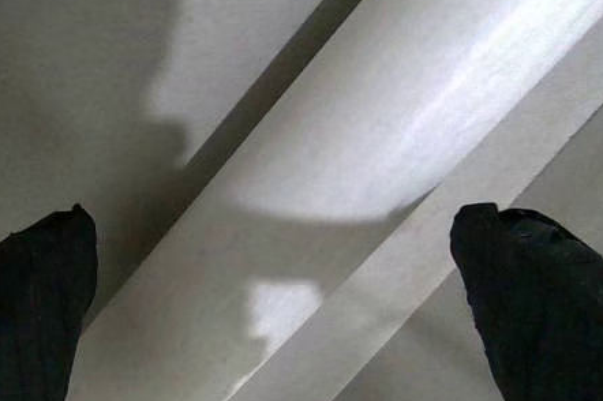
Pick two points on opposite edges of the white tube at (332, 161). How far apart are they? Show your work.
True span ≈ 3.3 cm
Endpoints: (275, 107), (395, 222)
Apparent span = √((395 − 275)² + (222 − 107)²) = 166 px
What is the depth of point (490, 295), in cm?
9.0
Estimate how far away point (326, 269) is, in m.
0.112
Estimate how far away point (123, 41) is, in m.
0.099
